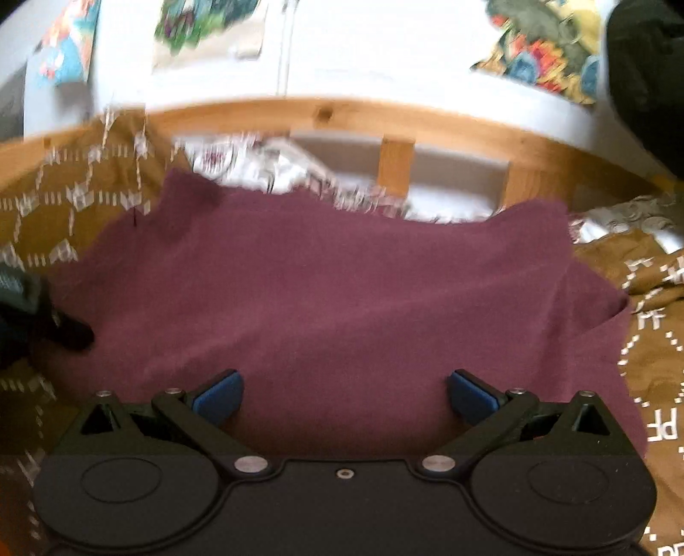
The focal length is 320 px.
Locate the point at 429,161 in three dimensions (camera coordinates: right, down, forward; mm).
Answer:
(118, -191, 417)

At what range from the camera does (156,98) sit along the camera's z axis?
1.481ft

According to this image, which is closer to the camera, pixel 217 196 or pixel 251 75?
pixel 217 196

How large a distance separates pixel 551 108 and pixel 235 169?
48.4 centimetres

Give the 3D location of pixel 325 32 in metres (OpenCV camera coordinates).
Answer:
(-0.035, -0.411, 0.373)

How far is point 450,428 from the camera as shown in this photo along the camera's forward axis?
0.136 m

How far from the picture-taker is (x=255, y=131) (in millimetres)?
411

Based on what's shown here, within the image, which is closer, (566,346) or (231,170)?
(566,346)

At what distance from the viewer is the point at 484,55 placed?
348 millimetres

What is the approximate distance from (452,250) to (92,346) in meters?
0.264

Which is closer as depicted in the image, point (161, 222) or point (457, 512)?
point (457, 512)

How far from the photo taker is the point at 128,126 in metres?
0.276

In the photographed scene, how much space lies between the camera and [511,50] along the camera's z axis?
331 mm

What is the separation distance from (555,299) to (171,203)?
1.090 feet

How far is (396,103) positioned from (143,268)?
14.14 inches

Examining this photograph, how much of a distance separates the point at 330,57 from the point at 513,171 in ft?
1.067

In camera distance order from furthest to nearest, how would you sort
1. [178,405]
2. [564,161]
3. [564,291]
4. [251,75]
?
[251,75], [564,161], [564,291], [178,405]

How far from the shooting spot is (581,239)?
11.21 inches

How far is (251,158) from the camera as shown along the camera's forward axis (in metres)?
0.385

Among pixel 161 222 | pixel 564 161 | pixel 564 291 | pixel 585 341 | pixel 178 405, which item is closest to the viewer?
pixel 178 405

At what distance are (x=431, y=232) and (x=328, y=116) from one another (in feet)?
0.844

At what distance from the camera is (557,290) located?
18.9 cm

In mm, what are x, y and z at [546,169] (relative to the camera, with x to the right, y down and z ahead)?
(278, -176, 357)
